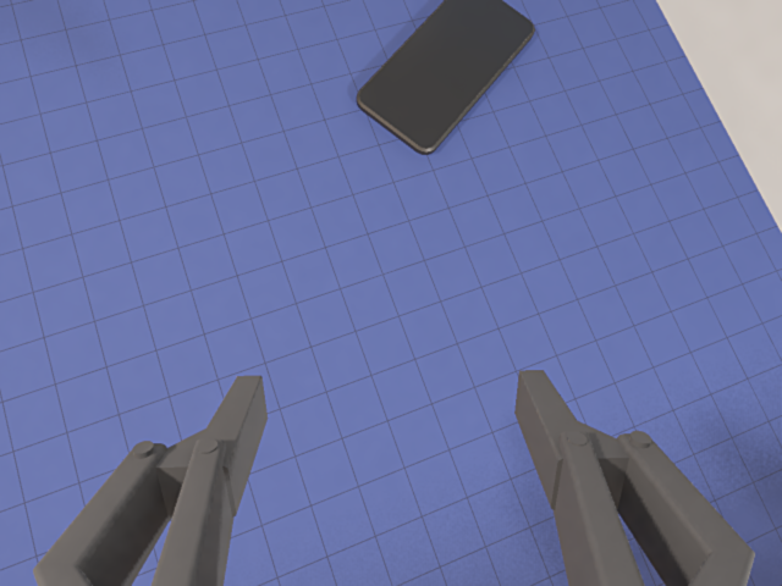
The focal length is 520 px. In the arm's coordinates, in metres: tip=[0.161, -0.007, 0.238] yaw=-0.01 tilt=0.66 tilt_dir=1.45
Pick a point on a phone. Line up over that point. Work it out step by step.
Phone: pixel (444, 70)
Going straight down, the gripper lands at: (365, 404)
Gap right in the image ≈ 0.059 m
Gap up in the image ≈ 0.237 m
Image right, in the arm's axes = (cos(yaw), sin(yaw)) = (cos(-0.01), sin(-0.01)) = (1.000, -0.010)
Image up, in the arm's axes = (-sin(yaw), cos(yaw)) = (0.010, 1.000)
Move = gap right × image right + gap up × image up = 0.059 × (1.000, -0.010) + 0.237 × (0.010, 1.000) = (0.061, 0.236) m
New position = tip + move = (0.161, -0.007) + (0.061, 0.236) = (0.222, 0.229) m
Length of the move = √(0.061² + 0.236²) = 0.244 m
Lined up before the move (within 0.02 m)? 0.244 ≥ 0.02, so no
